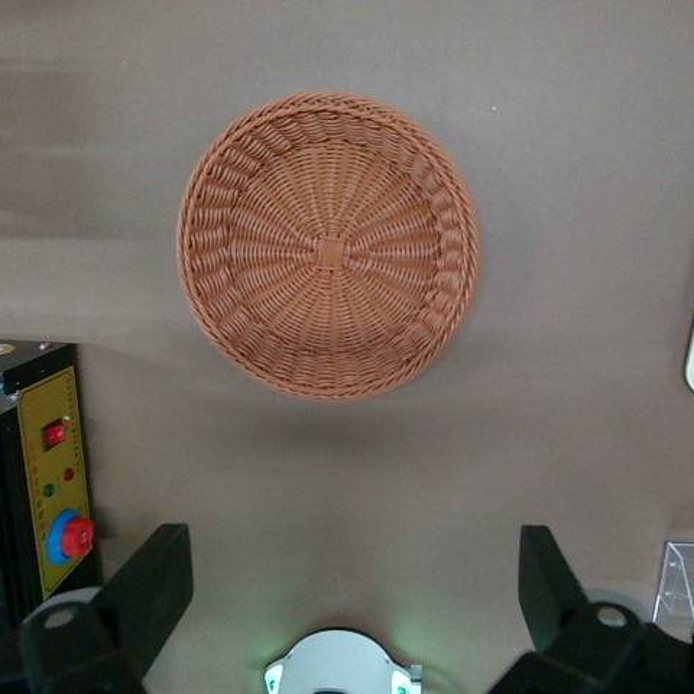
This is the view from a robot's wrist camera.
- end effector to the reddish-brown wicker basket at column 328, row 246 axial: 43.3 centimeters
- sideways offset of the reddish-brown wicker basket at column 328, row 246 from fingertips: 6.0 centimeters to the left
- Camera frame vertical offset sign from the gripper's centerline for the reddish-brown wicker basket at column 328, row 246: up
